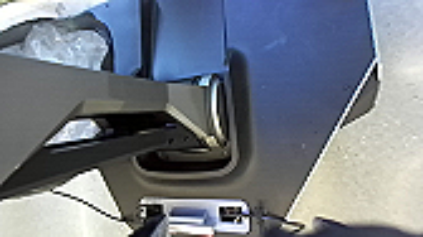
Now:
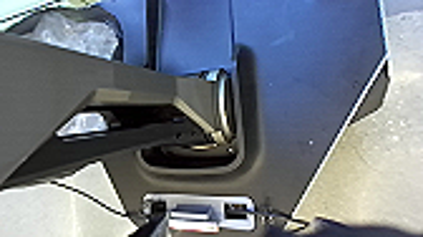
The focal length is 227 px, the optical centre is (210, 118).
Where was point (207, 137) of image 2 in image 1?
[200, 142]
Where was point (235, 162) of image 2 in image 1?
[230, 165]
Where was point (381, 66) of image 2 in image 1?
[371, 69]
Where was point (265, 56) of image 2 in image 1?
[257, 60]
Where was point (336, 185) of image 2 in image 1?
[331, 185]
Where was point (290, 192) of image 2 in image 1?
[284, 195]
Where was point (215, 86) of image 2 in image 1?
[207, 92]
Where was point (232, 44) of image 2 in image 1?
[225, 47]
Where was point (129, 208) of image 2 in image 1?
[126, 213]
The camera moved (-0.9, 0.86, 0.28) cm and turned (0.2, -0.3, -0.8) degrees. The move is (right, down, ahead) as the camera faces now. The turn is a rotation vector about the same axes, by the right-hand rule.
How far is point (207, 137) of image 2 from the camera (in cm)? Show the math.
Same point in image 1: (200, 142)
Lens distortion: small
With the camera's turn undone = (200, 142) rotated by (-0.2, 0.3, 0.8) degrees = (201, 143)
Disparity in x = 201 - 207 = -6 px, too small to triangulate
Depth by eye ≈ 32.9 cm
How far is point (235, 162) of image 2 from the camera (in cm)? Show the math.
Same point in image 1: (230, 165)
Lens distortion: small
With the camera's turn undone = (230, 165) rotated by (-0.2, 0.3, 0.8) degrees = (231, 166)
Disparity in x = 231 - 235 = -4 px, too small to triangulate
Depth by eye ≈ 35.7 cm
